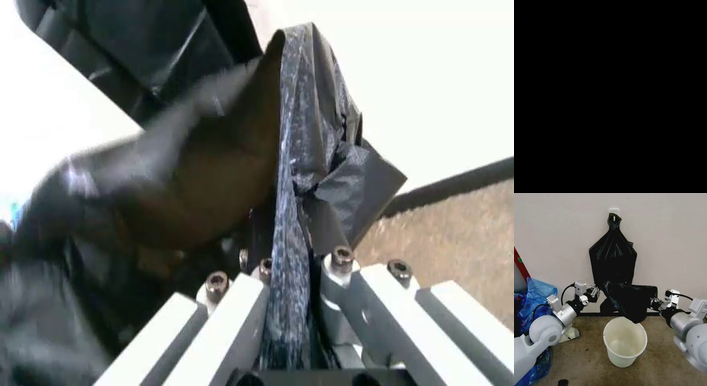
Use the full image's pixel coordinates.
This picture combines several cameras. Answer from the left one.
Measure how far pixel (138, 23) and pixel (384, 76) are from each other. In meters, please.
0.374 m.
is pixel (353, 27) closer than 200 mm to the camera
No.
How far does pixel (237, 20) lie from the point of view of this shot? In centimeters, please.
29.2 cm.
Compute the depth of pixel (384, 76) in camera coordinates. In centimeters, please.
43.1 cm.
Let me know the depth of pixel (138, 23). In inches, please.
11.3 in.
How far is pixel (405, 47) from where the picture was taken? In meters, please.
0.401 m.
